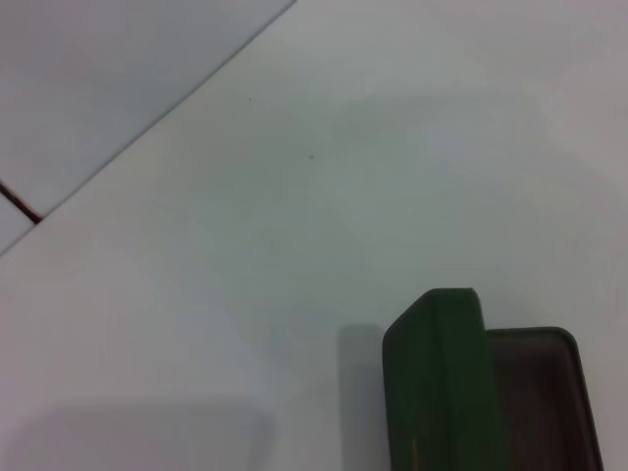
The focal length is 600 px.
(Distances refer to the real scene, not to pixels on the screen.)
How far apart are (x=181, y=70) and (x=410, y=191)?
0.13 metres

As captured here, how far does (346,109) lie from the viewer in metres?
0.32

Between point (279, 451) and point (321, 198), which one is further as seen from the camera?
point (321, 198)

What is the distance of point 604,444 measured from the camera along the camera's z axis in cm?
24.7

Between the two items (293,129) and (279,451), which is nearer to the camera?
(279,451)

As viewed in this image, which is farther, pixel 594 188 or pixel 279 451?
pixel 594 188

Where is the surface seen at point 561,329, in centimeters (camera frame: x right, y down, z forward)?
(11.1, 4.0, 26.3)

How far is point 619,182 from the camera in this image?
0.29 meters

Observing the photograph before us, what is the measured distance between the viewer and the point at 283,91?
32.6 centimetres

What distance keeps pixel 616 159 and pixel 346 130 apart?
13.4 cm

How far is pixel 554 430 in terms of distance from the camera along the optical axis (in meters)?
0.25

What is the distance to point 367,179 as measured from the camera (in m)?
0.30

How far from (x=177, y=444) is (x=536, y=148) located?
0.726ft

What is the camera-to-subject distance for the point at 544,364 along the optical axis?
0.26 m

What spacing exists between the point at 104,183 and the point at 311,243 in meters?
0.11

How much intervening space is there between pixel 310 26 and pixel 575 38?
0.14 meters

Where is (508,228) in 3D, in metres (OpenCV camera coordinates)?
(0.096, -0.005, 0.287)

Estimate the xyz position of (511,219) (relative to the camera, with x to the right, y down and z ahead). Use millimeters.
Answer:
(98, -9, 289)

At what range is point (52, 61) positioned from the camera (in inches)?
11.58

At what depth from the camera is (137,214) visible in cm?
30.2

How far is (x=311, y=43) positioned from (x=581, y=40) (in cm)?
14.7
